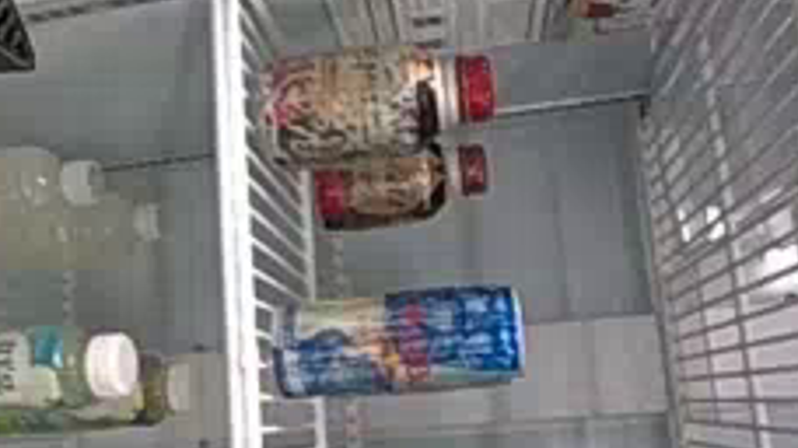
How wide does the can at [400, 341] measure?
5.0 cm
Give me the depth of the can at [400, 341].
39.7 cm
